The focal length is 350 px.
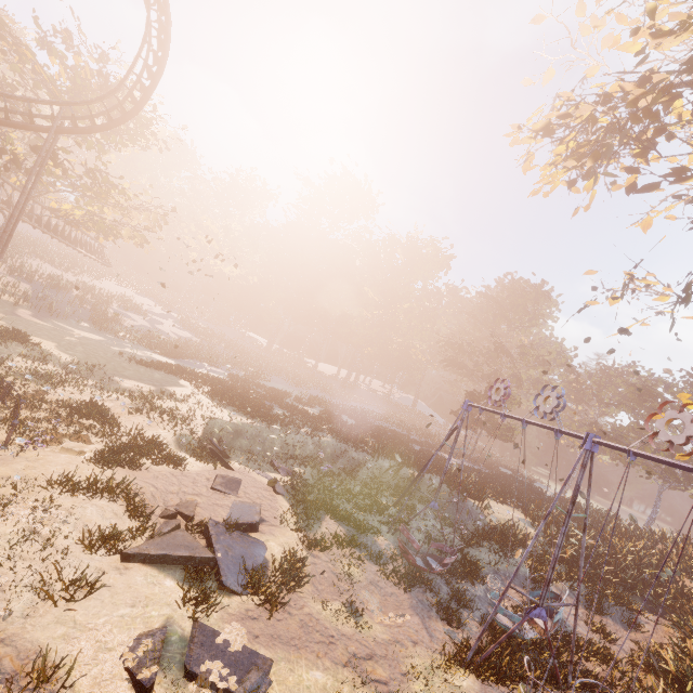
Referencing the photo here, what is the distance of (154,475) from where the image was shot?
11.7 m

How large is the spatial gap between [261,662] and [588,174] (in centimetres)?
2518

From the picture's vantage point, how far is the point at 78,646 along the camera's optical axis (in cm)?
544

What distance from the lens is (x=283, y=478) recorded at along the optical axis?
52.1 feet

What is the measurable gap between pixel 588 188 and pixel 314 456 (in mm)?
22335

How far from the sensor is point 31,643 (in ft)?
17.3

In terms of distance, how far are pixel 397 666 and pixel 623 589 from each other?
589 inches

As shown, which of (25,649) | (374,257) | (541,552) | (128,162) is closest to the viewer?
(25,649)

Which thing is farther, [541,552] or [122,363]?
[122,363]

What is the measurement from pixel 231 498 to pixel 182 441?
4348mm

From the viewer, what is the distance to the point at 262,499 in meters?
12.9

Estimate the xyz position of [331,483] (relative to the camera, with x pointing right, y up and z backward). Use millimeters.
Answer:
(-718, -6726, -17016)

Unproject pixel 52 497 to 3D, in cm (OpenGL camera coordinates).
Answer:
(-691, -355, -814)

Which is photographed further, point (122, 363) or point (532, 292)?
point (532, 292)

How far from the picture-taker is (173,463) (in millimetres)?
12648

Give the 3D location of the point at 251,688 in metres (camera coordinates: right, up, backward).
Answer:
(-1.55, -5.60, -5.68)

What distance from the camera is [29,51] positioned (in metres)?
20.9

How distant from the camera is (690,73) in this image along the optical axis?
39.9ft

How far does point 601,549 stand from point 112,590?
22152mm

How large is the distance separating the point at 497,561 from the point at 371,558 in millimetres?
6903

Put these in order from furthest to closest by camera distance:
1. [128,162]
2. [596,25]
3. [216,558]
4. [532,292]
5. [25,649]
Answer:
[128,162] → [532,292] → [596,25] → [216,558] → [25,649]

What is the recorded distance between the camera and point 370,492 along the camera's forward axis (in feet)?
59.6

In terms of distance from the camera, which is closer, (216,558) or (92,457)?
(216,558)
